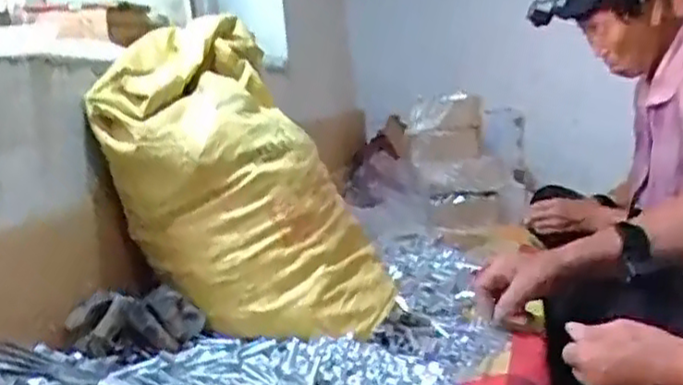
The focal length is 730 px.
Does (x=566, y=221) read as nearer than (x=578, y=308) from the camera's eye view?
No

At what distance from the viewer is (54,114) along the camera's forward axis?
87.0 cm

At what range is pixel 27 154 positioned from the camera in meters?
0.80

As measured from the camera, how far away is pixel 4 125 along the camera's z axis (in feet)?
2.51

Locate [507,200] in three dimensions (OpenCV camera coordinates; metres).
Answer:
(0.487, 0.023, 2.120)

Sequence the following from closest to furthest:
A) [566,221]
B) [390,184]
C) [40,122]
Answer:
[40,122], [566,221], [390,184]

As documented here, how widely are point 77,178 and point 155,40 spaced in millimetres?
303

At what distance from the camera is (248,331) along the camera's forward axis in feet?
3.09

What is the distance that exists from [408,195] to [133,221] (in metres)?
1.64

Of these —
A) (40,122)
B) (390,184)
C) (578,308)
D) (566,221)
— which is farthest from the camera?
(390,184)

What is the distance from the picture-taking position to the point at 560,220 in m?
1.59

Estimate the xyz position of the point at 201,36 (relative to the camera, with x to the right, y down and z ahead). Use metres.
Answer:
(-0.201, -0.225, 1.060)

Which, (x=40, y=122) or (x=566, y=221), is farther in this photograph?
(x=566, y=221)

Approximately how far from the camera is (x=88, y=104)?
906 mm

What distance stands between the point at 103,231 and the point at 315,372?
0.34 meters

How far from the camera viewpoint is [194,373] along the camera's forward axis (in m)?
0.82

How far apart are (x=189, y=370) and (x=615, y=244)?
0.63m

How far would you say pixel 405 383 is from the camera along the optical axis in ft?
2.73

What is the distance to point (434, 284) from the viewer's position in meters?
1.34

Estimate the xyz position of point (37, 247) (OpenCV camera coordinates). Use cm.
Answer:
(-33.0, 6.0, 79.9)

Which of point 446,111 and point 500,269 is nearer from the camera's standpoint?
point 500,269

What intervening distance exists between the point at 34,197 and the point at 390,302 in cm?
48.4

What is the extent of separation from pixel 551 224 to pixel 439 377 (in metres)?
0.83
